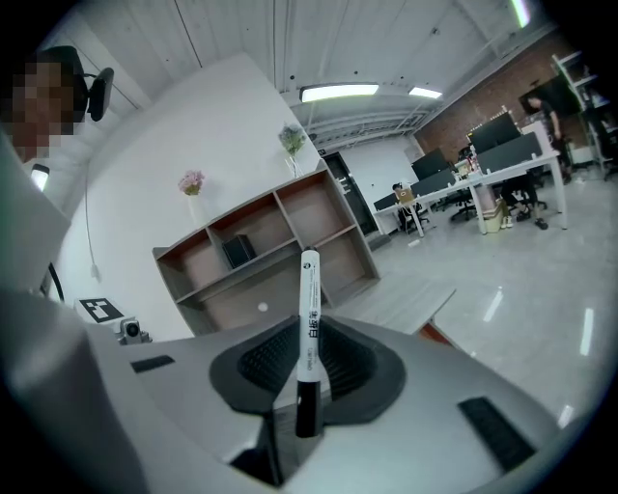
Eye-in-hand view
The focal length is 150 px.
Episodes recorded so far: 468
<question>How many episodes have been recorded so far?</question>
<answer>468 episodes</answer>
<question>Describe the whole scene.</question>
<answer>A wide, round-edged camera view shows a gripper in an office with white walls, a shiny floor and a brick wall at the back. A mostly empty shelf unit with flowers on top stands ahead, and desks with monitors are off to the right. Part of a person with a blurred face is at the left edge, and there are people near the desks.</answer>
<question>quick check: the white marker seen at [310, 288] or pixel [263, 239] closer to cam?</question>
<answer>white marker seen at [310, 288]</answer>
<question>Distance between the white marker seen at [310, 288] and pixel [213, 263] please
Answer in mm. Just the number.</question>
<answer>673</answer>
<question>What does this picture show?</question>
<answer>A gripper holds a white pen with a black end upright in front of a shelf unit in an office.</answer>
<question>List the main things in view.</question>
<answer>Gripper, pen, shelf unit, flowers, desks, monitors, chairs, people, ceiling lights</answer>
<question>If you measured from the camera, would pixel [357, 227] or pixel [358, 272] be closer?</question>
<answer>pixel [357, 227]</answer>
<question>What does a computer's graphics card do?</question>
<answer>It produces the images that are shown on the screen.</answer>
